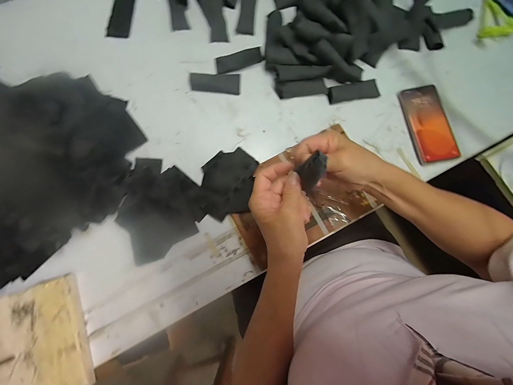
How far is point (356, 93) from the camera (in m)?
0.472
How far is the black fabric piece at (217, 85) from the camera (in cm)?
49.6
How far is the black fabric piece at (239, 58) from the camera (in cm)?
49.9
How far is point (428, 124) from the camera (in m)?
0.457
